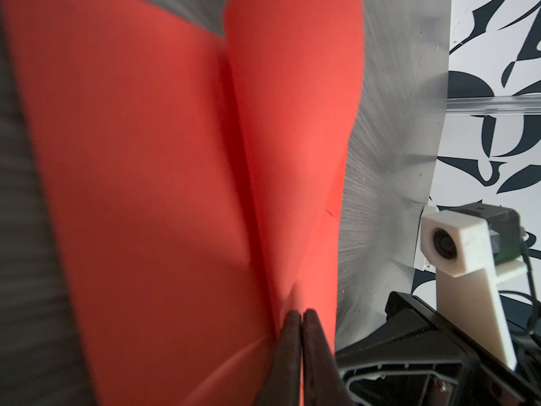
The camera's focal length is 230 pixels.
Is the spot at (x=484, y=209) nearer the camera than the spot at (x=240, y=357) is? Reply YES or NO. NO
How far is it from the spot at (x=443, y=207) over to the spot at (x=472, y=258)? 65.0 cm
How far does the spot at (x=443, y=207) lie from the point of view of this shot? 61.7 cm
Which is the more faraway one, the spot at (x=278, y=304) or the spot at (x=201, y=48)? the spot at (x=278, y=304)
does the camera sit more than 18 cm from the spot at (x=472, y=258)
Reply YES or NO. NO
